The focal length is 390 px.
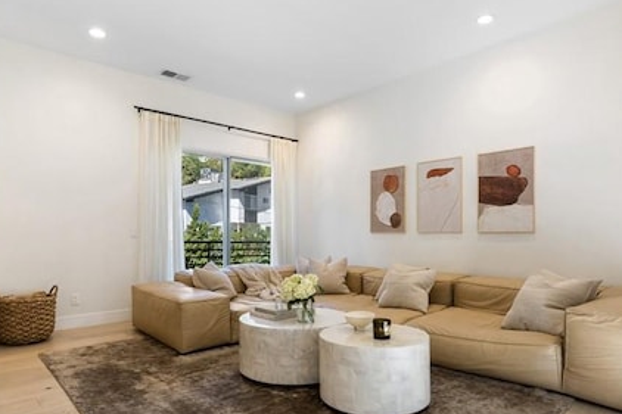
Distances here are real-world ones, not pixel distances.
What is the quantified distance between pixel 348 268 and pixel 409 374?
2708 millimetres

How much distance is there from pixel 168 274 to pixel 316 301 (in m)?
1.90

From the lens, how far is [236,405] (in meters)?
2.21

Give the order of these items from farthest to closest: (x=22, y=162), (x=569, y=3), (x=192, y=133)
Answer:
(x=192, y=133) → (x=22, y=162) → (x=569, y=3)

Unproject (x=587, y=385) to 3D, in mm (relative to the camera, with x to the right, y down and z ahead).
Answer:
(1675, 1087, 2230)

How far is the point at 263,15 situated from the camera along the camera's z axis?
355 centimetres

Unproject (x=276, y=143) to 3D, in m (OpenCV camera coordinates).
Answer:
(-0.52, -0.92, 5.97)

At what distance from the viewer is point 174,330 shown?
127 inches

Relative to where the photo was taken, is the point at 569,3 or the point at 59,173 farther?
the point at 59,173

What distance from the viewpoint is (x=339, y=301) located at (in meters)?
4.04

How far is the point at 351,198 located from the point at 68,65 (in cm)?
359

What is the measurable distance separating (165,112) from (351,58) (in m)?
2.34

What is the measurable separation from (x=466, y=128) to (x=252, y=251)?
336 centimetres

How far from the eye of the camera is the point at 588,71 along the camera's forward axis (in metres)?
3.45

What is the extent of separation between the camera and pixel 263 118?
5928 millimetres

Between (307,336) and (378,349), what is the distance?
0.61 meters

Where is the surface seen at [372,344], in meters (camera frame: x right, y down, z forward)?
(0.35, 0.80, 2.16)

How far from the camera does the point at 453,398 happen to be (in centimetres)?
231

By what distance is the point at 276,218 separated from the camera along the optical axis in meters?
5.83

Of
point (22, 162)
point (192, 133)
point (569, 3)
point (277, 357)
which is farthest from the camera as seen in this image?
point (192, 133)

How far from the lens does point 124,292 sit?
14.7 ft

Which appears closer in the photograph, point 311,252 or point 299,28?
point 299,28

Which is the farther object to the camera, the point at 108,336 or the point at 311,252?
the point at 311,252
